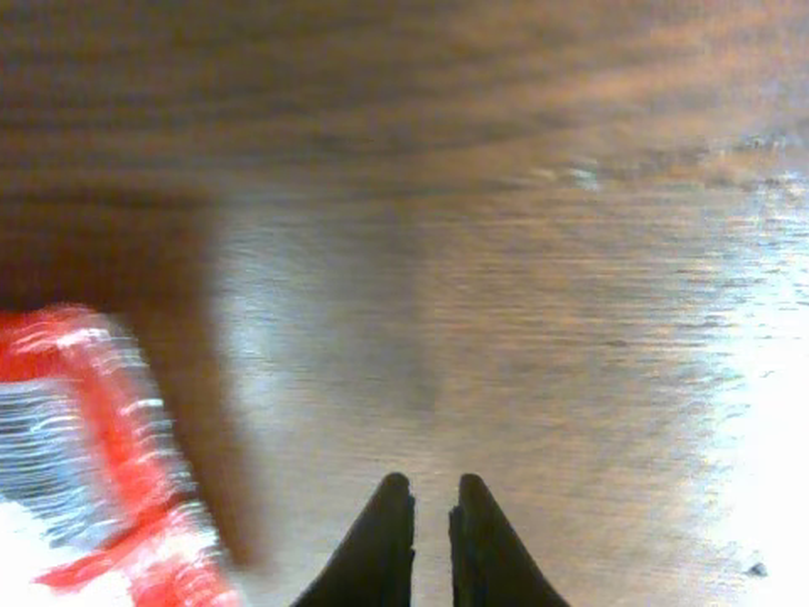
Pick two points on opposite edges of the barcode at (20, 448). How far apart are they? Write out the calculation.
Physical size: about 3.4 cm
Edges: (2, 383), (46, 540)
Size in pixels = sqrt((46 - 2)^2 + (540 - 383)^2) = 163 px
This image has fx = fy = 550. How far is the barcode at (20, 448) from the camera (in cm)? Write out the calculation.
Distance from the camera = focal length * physical size / size in pixels = 550 * 3.4 / 163 = 11.5 cm
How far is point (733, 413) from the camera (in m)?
0.10
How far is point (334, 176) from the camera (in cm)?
9.3
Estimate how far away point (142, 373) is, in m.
0.13
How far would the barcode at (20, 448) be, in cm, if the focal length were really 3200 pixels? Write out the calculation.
Distance from the camera = focal length * physical size / size in pixels = 3200 * 3.4 / 163 = 66.7 cm
